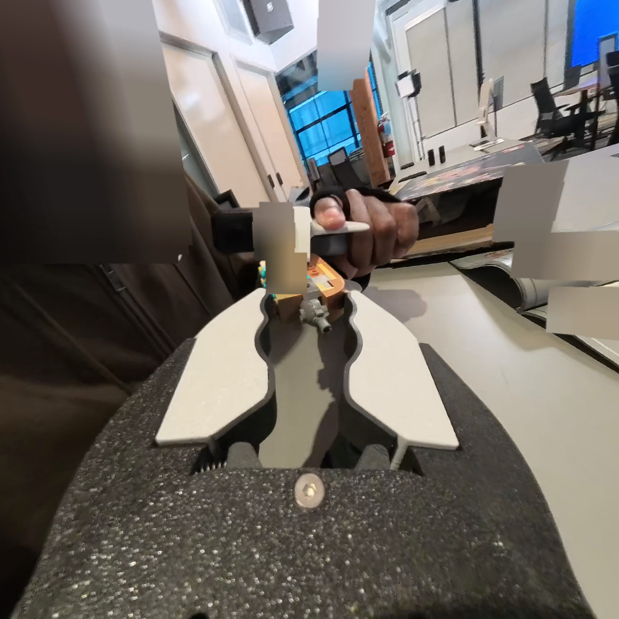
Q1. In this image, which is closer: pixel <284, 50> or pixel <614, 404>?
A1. pixel <614, 404>

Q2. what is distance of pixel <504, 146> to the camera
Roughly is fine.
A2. 5ft

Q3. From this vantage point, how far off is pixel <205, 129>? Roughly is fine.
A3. 9ft

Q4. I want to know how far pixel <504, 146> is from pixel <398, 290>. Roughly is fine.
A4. 6ft

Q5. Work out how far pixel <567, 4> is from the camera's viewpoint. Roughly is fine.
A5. 12ft

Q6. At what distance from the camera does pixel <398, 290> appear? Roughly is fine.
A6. 1ft

